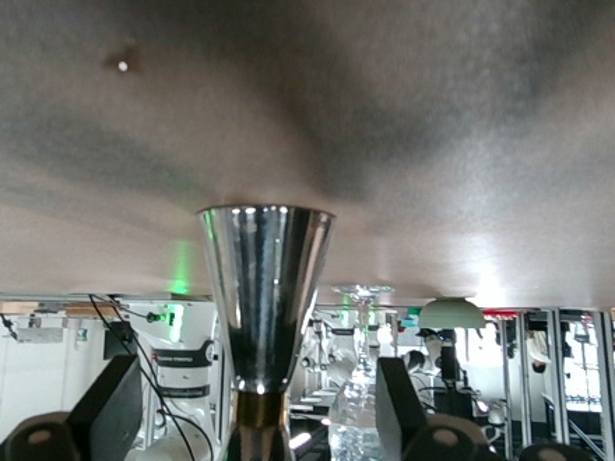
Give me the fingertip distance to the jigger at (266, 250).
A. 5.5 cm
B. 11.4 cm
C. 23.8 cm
A. 5.5 cm
